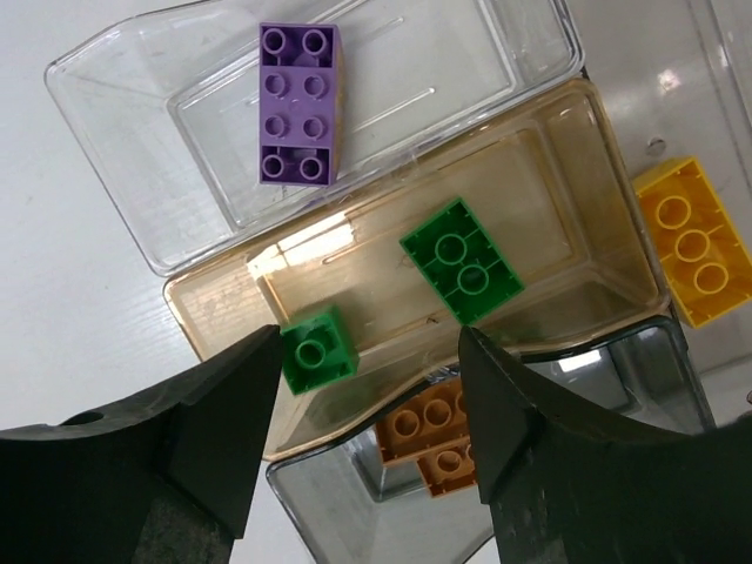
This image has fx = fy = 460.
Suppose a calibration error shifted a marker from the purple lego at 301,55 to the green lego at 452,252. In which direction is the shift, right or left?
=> right
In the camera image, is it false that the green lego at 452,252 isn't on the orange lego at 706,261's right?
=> no
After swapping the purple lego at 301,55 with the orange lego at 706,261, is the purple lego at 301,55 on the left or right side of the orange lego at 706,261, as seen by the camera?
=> right
